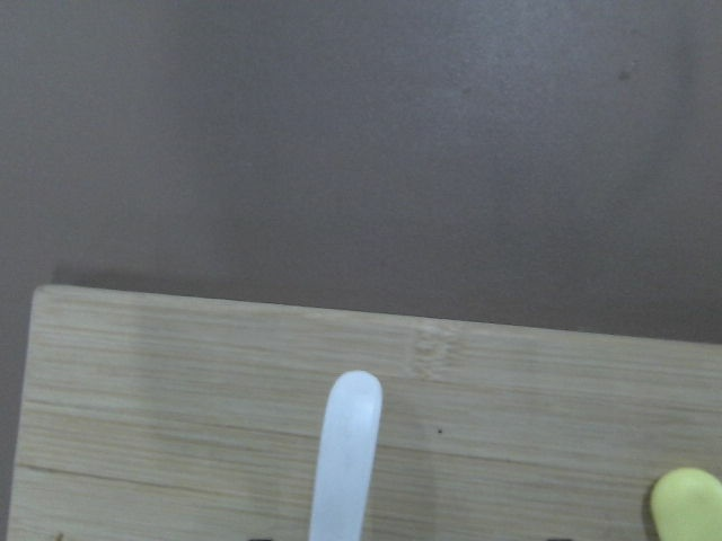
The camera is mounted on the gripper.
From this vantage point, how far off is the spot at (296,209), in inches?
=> roughly 7.7 inches
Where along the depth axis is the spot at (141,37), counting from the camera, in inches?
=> roughly 8.1 inches
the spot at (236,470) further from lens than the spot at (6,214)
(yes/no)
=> no
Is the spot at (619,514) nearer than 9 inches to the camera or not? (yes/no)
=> yes
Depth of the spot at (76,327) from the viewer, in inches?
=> roughly 7.2 inches
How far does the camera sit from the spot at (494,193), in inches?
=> roughly 7.4 inches
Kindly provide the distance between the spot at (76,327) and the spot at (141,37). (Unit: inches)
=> roughly 4.5 inches
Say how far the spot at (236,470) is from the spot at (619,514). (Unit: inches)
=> roughly 4.8 inches
